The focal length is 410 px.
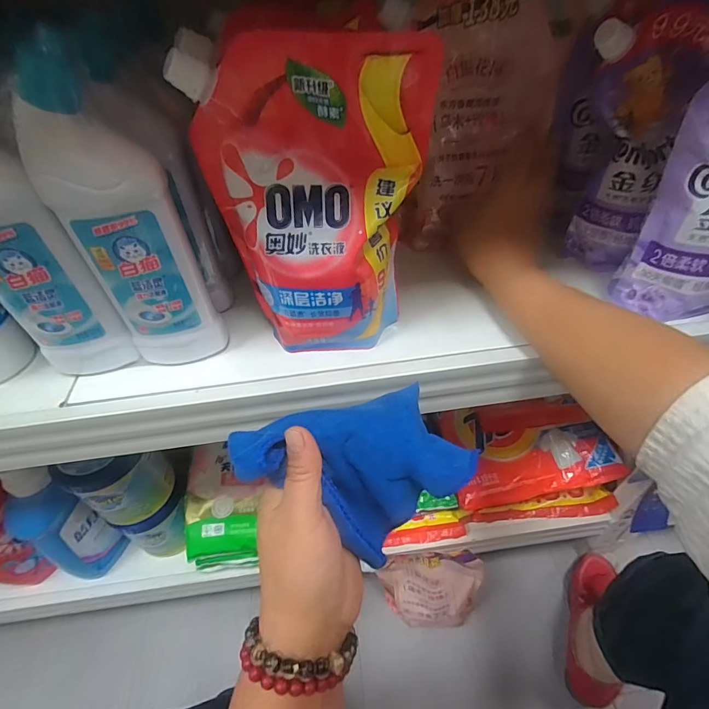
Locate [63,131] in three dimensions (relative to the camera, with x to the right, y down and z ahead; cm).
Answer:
(-17.7, -13.6, 25.2)

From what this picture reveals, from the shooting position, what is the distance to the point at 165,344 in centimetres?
38.3

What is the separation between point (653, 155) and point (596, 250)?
0.095m

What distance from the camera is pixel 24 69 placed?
0.224 meters

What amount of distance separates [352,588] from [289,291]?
225 millimetres

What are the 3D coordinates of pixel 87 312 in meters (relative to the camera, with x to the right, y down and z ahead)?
(-0.223, -0.035, 0.346)

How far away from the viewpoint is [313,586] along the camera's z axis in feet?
0.770

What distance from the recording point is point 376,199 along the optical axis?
1.040 ft

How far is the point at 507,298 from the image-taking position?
0.374 m

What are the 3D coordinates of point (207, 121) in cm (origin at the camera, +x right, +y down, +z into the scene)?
(-10.1, -15.9, 28.3)

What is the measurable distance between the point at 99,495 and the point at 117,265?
37.2 cm

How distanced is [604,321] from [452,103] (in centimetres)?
27.0

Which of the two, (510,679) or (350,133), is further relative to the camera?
(510,679)

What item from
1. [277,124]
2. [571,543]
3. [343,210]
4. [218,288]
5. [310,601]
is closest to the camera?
[310,601]

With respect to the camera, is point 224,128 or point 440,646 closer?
point 224,128

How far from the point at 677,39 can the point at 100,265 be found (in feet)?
1.579

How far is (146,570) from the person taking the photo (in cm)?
71.0

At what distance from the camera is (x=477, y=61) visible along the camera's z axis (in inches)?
15.65

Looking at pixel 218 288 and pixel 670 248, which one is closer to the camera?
pixel 670 248

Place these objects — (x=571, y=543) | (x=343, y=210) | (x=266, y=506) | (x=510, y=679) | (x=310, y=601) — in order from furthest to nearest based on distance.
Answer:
(x=571, y=543) → (x=510, y=679) → (x=343, y=210) → (x=266, y=506) → (x=310, y=601)

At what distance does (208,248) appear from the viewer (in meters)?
0.403

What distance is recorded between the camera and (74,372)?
0.387 meters

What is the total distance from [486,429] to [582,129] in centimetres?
43.7
